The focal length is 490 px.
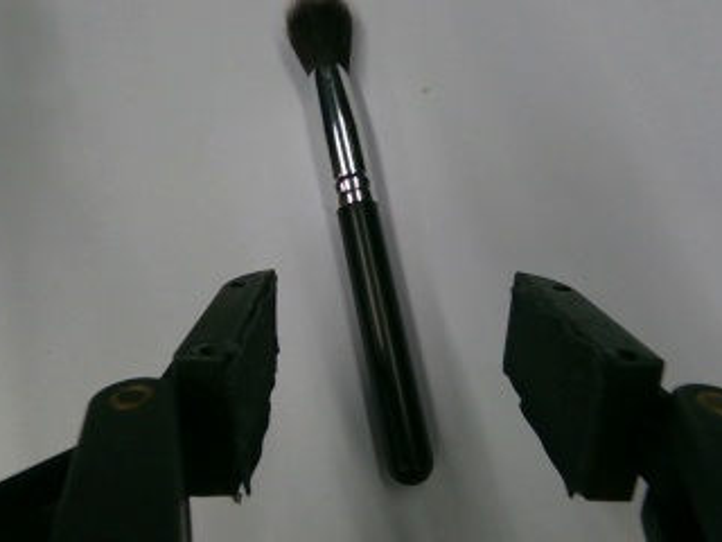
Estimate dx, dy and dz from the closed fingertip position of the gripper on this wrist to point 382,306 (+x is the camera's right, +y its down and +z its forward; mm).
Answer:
(1, 1, 17)

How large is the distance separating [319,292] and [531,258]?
0.200ft

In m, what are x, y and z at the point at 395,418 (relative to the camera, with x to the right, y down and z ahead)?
(0.009, 0.037, 0.122)

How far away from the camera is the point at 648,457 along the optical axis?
2.78 inches

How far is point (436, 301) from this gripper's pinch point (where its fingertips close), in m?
0.030

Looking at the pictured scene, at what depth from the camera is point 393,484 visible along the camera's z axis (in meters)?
0.124

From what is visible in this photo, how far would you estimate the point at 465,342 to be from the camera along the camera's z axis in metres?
0.134

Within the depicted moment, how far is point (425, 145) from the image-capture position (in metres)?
0.152

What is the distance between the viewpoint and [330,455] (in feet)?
0.414

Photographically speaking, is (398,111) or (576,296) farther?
(398,111)

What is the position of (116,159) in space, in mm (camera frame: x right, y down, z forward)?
(-78, -36, 153)

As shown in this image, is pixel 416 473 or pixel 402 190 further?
pixel 402 190

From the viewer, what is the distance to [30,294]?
140 millimetres

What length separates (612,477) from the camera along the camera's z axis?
0.072 metres

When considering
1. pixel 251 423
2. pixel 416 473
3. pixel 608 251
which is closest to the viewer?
pixel 251 423

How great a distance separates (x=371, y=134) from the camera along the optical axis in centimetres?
15.4

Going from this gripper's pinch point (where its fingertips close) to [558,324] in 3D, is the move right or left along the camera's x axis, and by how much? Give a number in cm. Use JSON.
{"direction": "right", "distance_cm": 2.7}

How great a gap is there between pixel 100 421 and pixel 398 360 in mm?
78

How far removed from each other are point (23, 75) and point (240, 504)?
15.8cm

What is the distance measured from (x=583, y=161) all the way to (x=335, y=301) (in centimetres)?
8.6

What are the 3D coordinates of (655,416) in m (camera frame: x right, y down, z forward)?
(0.042, 0.021, 0.070)

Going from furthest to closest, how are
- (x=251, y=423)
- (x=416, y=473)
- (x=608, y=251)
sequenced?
1. (x=608, y=251)
2. (x=416, y=473)
3. (x=251, y=423)

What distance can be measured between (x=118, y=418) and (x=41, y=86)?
0.151m

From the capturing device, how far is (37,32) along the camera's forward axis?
16.9 centimetres

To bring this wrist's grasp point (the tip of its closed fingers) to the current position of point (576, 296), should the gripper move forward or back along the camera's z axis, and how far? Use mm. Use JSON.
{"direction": "back", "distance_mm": 25}

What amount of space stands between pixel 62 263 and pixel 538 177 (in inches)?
5.71

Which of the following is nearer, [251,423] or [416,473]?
[251,423]
